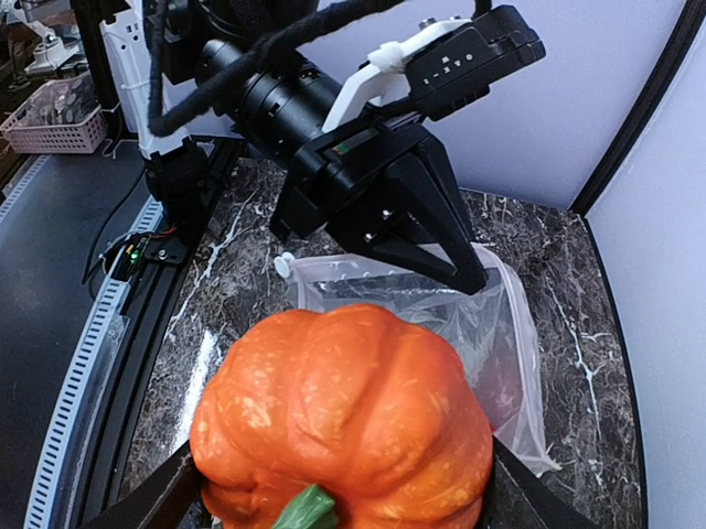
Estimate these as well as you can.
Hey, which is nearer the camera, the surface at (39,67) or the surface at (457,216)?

The surface at (457,216).

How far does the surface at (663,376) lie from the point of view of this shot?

42.0 cm.

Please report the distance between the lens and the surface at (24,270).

48.2 cm.

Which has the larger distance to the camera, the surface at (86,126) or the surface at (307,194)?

The surface at (86,126).

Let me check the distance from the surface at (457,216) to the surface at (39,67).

138.5 cm.

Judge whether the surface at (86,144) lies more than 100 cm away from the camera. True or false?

False.

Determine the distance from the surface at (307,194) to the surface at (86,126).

70.2 cm.

